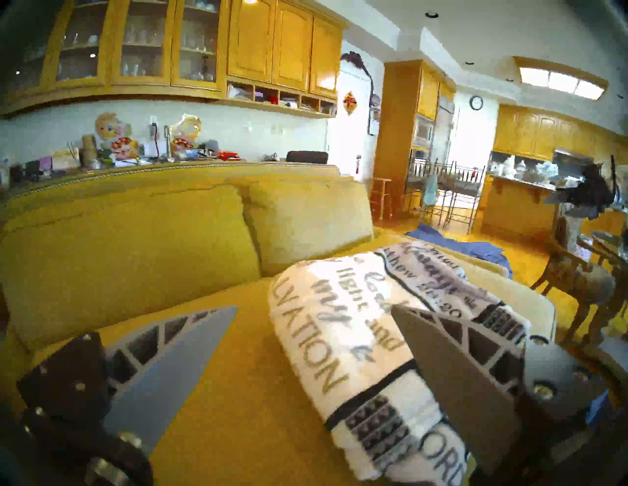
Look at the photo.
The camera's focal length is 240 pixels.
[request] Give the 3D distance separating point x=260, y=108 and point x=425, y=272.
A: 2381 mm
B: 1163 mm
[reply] A
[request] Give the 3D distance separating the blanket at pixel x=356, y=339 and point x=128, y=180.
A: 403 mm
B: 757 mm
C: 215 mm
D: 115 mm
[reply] B
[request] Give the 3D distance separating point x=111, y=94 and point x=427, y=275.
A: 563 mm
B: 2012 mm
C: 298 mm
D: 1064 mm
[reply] B
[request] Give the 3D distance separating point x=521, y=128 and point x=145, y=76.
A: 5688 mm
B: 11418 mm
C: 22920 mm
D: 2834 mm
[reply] A
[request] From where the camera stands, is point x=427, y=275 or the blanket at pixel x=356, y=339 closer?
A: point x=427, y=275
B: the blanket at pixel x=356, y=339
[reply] B
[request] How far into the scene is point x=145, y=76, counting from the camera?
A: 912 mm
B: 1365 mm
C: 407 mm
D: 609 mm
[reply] B
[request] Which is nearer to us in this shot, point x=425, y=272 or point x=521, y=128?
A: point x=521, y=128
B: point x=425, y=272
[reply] B
